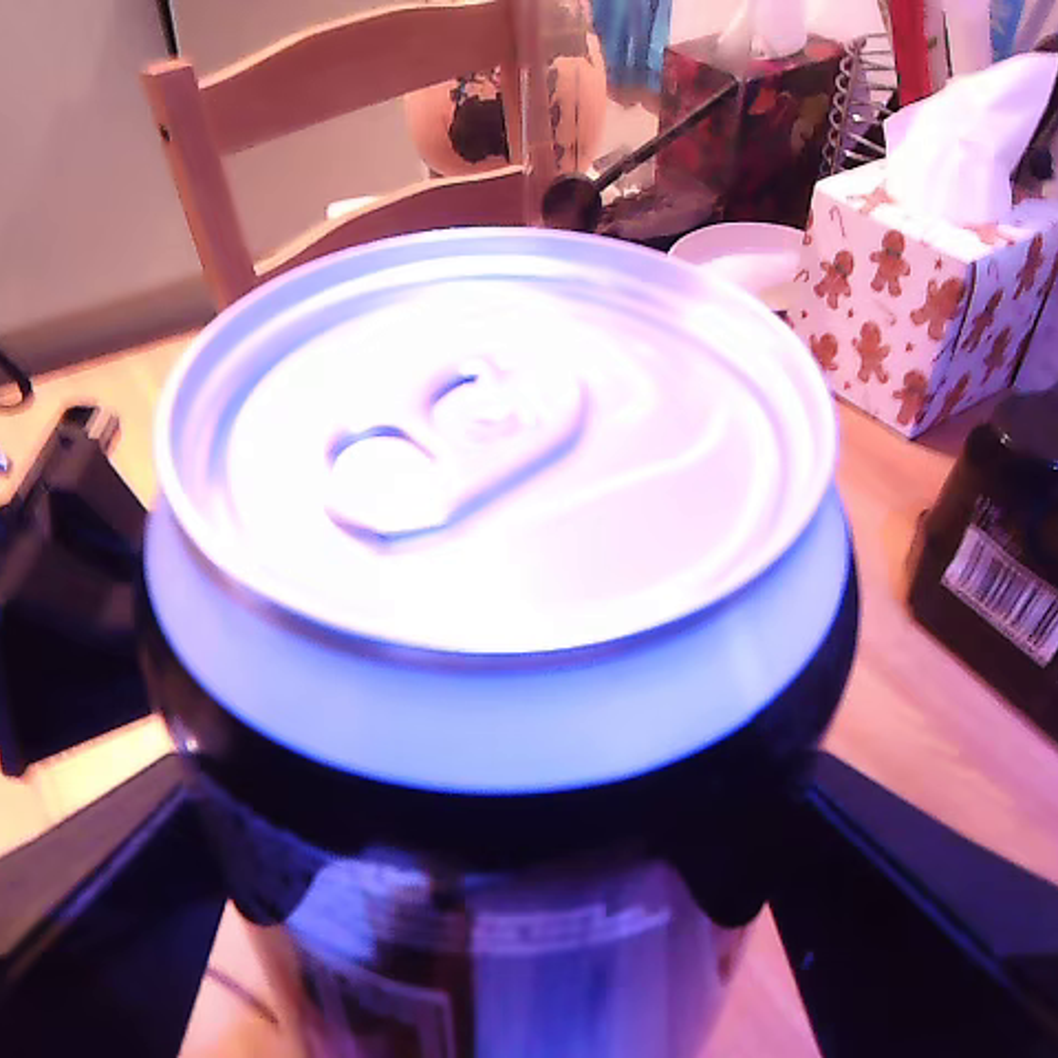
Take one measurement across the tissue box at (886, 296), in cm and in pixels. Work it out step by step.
Physical size ~ 13.9 cm
Opposite edges: (797, 275), (1031, 330)
Size in the image = sqrt((1031 - 797)**2 + (330 - 275)**2) = 240 px
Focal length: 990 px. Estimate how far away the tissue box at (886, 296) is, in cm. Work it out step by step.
Depth = focal length * physical size / size in the image = 990 * 13.9 / 240 = 57.3 cm
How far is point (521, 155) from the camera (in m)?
0.887
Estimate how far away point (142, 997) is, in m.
0.098
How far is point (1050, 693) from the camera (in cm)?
44.2
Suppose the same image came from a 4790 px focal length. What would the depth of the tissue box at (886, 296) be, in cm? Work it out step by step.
Depth = focal length * physical size / size in the image = 4790 * 13.9 / 240 = 277.4 cm
